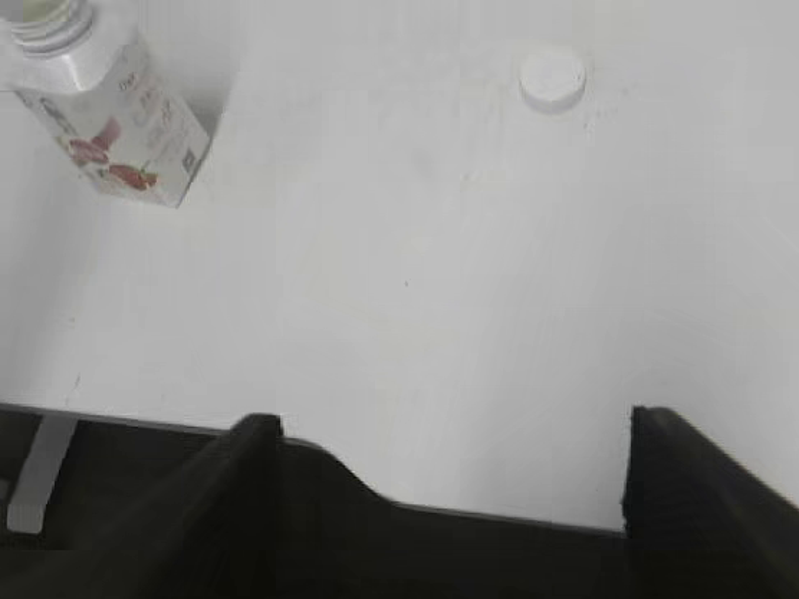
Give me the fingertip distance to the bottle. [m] 0.313 m.
